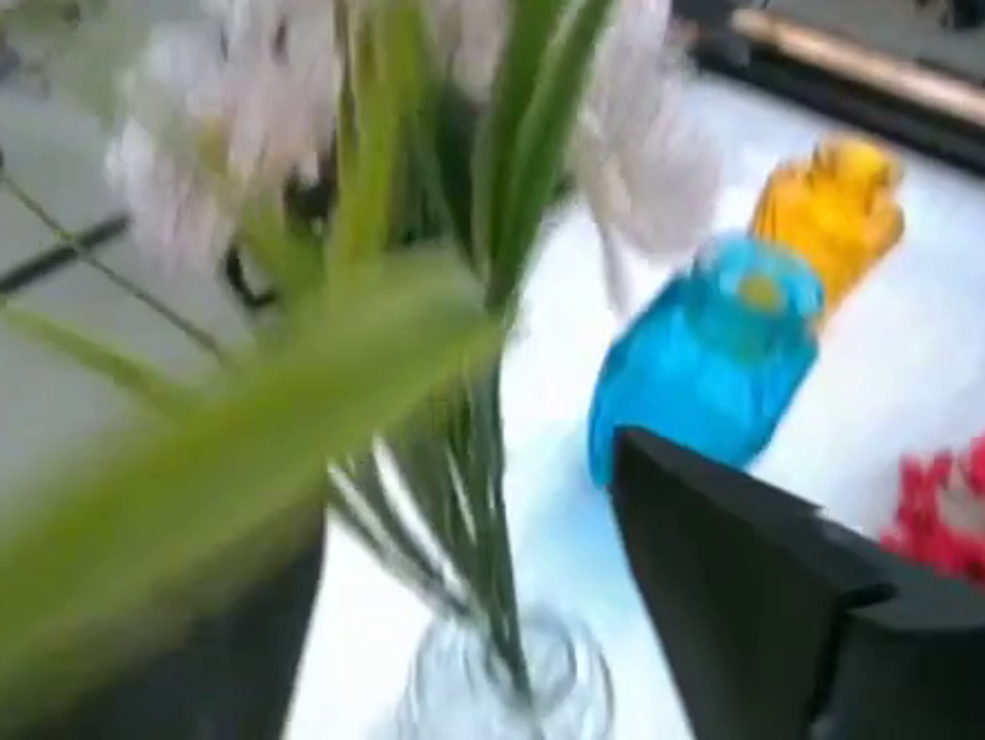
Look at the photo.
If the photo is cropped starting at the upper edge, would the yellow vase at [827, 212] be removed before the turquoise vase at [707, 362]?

Yes

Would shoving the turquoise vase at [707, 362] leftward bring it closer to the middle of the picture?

Yes

